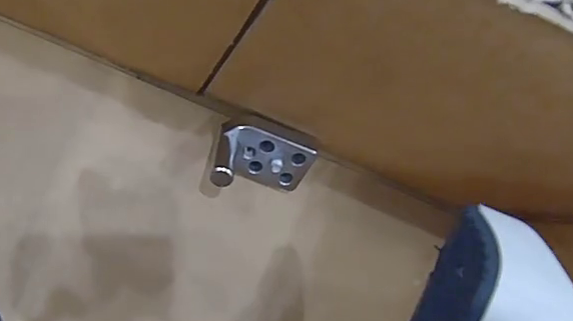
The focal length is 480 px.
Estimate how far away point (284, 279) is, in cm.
23.1
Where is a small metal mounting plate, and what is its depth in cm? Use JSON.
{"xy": [263, 162], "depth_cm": 21.1}
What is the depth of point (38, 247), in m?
0.210
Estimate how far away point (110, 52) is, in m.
0.196
